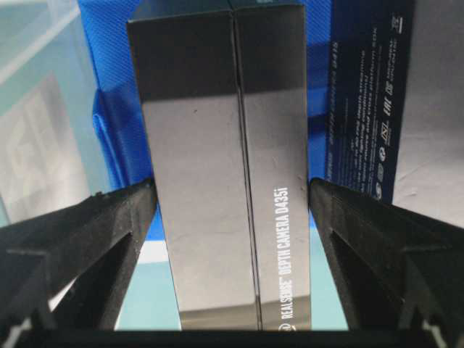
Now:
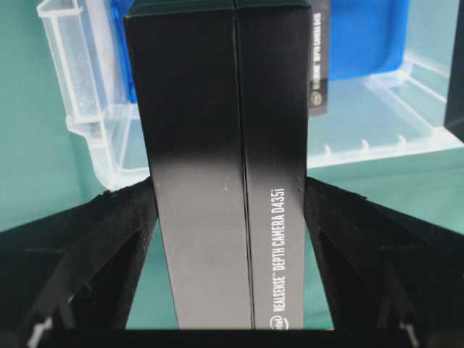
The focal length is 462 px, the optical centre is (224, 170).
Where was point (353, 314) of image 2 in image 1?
on the gripper
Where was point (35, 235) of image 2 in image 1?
on the gripper
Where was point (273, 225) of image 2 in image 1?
moved
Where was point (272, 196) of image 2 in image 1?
moved
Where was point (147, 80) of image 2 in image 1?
moved
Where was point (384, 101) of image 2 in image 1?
out of view
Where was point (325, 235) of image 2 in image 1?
on the gripper
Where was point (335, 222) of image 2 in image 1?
on the gripper
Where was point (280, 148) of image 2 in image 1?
moved
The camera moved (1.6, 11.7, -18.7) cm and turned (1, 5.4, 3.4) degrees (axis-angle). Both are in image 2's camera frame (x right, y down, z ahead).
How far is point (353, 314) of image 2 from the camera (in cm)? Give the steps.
Same point in image 1: it moves with the camera, so can't triangulate
Estimated depth ~ 12.2 cm
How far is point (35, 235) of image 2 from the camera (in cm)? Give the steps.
Same point in image 1: it moves with the camera, so can't triangulate
Estimated depth ~ 10.4 cm
